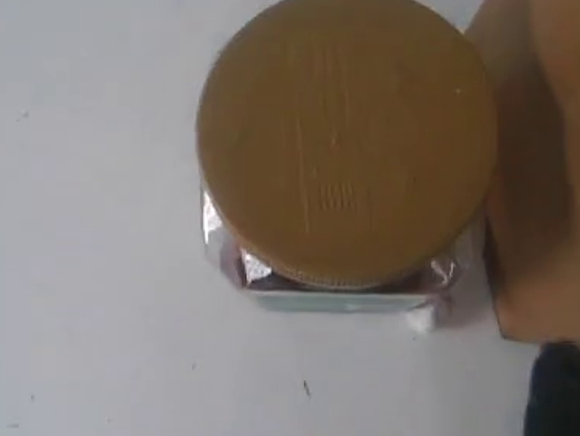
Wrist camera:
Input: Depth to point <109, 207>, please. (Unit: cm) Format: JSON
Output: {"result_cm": 39.9}
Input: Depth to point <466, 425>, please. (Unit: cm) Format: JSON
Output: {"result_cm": 37.2}
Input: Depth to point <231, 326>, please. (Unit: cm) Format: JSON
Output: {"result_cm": 38.4}
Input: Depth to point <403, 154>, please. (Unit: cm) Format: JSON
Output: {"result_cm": 24.0}
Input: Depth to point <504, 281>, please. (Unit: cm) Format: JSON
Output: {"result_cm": 36.6}
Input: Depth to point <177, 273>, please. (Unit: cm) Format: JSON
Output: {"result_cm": 39.1}
